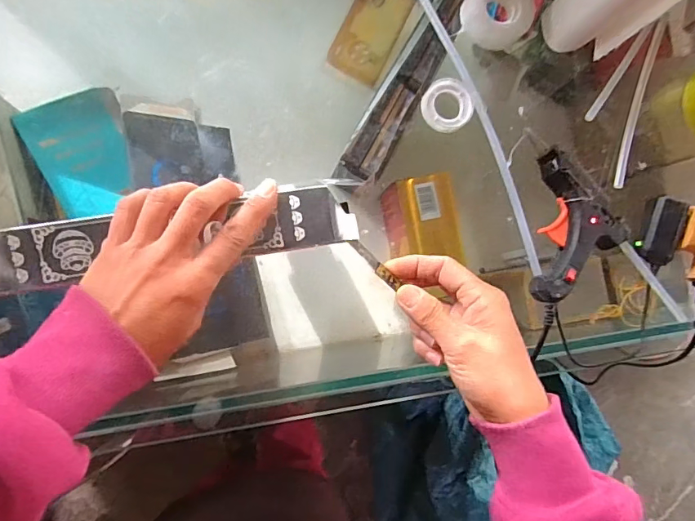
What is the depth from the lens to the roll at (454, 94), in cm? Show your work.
Opposite edges: (447, 77), (447, 133)
Actual size parallel to the image plane ≈ 4.7 cm
Apparent size = 133 − 77 = 56 px
Focal length ≈ 460 px
Depth = focal length × actual size ÷ apparent size = 460 × 4.7 ÷ 56 = 38.6 cm
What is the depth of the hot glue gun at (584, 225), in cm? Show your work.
Opposite edges: (556, 147), (546, 304)
Actual size parallel to the image plane ≈ 12.9 cm
Apparent size = √((556 − 546)² + (304 − 147)²) = 157 px
Depth = focal length × actual size ÷ apparent size = 460 × 12.9 ÷ 157 = 37.8 cm
